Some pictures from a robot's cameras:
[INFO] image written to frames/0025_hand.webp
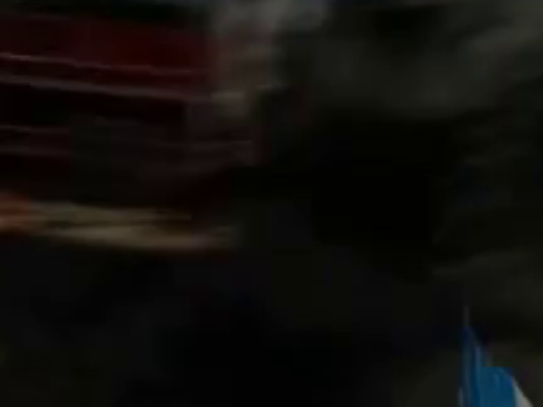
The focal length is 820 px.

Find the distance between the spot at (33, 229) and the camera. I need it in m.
3.08

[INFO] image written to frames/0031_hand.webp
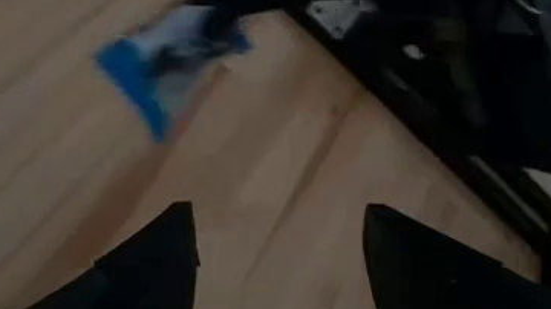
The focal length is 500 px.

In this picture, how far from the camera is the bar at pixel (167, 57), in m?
0.15

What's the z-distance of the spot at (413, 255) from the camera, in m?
0.08

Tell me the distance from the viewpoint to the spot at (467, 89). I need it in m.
0.19

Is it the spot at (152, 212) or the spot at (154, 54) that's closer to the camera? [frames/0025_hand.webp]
spot at (152, 212)

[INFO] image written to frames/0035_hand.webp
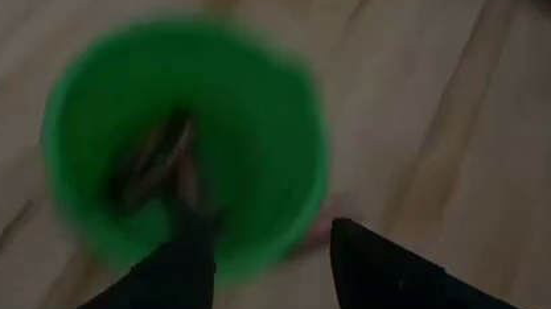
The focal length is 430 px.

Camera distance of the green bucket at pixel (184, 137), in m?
0.33

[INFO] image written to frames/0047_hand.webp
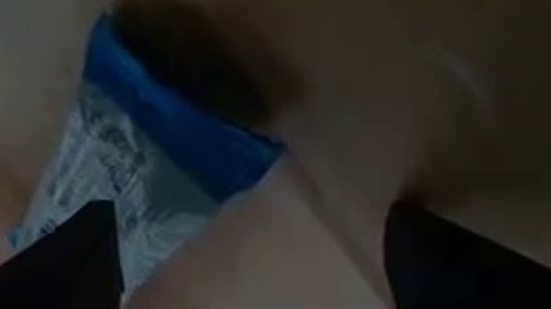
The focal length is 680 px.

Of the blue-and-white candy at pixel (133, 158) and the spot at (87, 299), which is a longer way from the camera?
blue-and-white candy at pixel (133, 158)

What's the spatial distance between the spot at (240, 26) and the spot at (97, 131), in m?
0.03

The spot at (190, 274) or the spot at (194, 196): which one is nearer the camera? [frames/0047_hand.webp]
spot at (194, 196)

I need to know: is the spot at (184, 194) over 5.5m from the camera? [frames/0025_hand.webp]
no

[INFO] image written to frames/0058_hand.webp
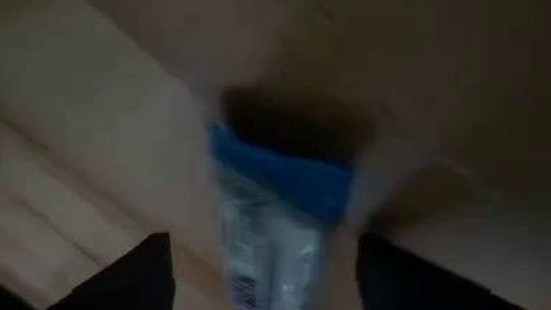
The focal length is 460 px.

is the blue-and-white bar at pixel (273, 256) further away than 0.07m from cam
yes

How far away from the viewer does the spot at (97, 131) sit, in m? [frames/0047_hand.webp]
0.11

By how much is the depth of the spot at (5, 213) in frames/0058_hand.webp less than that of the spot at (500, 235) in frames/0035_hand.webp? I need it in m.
0.23

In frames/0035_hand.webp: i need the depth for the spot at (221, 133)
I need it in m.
0.35

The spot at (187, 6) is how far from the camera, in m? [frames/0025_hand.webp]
4.50

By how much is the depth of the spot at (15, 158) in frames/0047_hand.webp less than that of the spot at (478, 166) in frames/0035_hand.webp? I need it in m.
0.34

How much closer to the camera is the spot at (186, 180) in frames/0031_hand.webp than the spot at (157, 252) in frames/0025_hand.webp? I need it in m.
2.58

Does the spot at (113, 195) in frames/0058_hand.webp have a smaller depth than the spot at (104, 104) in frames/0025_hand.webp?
yes

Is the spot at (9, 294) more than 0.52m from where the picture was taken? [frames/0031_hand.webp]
no

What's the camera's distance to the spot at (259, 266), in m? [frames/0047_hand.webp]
0.14

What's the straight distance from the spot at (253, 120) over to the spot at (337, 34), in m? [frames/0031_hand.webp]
0.15

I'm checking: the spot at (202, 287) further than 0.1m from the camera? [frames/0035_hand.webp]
no

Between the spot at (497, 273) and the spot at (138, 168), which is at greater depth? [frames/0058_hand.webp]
spot at (138, 168)

